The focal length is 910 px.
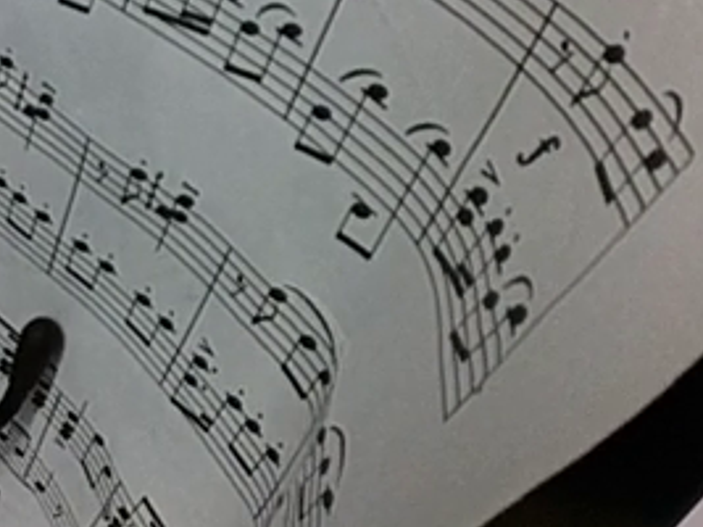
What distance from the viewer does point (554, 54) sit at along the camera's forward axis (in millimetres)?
69

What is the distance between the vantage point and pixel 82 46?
99mm

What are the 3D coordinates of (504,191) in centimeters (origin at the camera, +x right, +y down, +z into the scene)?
(1.3, -0.6, 7.4)

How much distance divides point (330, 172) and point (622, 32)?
0.105 feet

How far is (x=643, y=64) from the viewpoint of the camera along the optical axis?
6.4 cm

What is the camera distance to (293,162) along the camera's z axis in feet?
0.29

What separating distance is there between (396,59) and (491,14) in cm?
1.0

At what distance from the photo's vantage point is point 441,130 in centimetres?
7.7

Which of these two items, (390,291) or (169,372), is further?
(169,372)

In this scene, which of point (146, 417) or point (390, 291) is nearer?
point (390, 291)

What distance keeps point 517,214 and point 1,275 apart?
8.0cm

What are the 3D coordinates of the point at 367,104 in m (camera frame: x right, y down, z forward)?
(0.001, -0.014, 0.081)

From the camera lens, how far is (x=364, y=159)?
83mm

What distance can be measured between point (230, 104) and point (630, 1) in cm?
4.3

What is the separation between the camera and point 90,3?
0.314 ft

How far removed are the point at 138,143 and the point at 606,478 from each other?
0.07 m

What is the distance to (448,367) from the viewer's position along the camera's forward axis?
0.08m

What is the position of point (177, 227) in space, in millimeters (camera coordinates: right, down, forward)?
(-20, -4, 101)

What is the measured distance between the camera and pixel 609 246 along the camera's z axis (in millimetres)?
68
